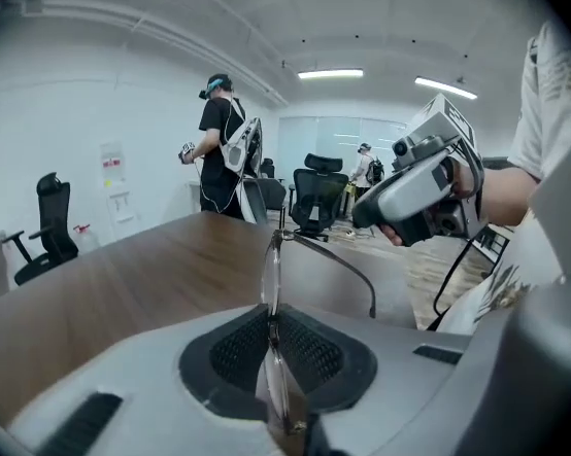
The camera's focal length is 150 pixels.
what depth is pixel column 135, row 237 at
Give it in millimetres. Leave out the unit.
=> 388
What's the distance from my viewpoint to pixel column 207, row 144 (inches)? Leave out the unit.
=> 33.7
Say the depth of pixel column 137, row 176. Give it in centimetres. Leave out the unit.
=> 143.2
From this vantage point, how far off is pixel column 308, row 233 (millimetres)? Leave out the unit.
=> 1896
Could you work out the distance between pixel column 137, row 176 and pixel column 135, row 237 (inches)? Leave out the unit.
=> 73.1
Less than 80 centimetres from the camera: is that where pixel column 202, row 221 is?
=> yes
